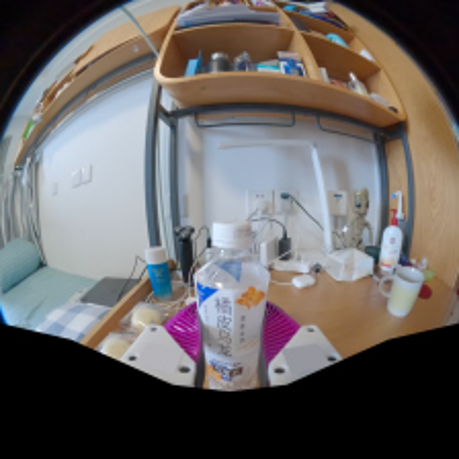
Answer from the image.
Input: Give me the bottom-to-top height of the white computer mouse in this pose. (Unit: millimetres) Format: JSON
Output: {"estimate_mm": 18}
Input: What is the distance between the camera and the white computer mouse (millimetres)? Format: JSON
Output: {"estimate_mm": 398}
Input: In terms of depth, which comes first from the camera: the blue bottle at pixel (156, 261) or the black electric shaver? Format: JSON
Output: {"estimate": "blue bottle"}
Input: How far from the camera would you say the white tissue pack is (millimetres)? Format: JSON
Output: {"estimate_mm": 387}
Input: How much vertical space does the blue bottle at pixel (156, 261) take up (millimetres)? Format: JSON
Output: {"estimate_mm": 121}
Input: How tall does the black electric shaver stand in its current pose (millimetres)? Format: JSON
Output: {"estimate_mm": 148}
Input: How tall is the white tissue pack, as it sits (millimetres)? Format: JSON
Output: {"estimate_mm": 71}
